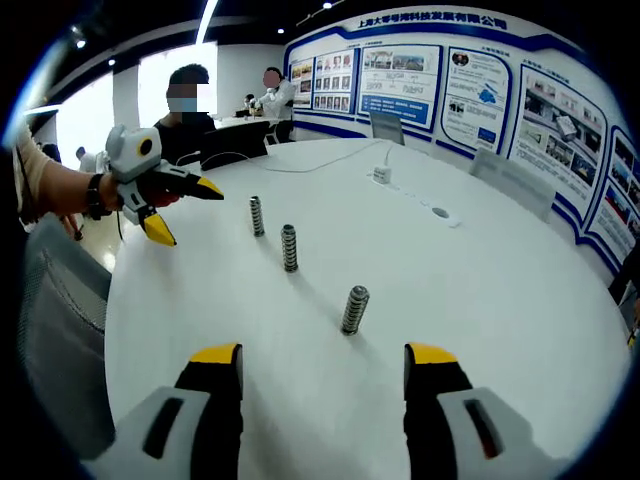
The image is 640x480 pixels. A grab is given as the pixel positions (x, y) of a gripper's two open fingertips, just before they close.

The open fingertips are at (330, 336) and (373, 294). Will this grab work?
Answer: Yes

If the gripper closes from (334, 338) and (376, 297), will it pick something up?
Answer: Yes

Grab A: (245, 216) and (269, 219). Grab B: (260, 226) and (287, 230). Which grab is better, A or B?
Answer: A

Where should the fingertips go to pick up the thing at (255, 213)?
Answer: [[243, 219], [271, 215]]

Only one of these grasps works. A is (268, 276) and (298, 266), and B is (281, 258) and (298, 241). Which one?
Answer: B

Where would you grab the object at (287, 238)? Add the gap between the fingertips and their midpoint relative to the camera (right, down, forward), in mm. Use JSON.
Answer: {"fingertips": [[272, 251], [306, 248]], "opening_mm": 37, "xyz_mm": [-38, 3, 228]}

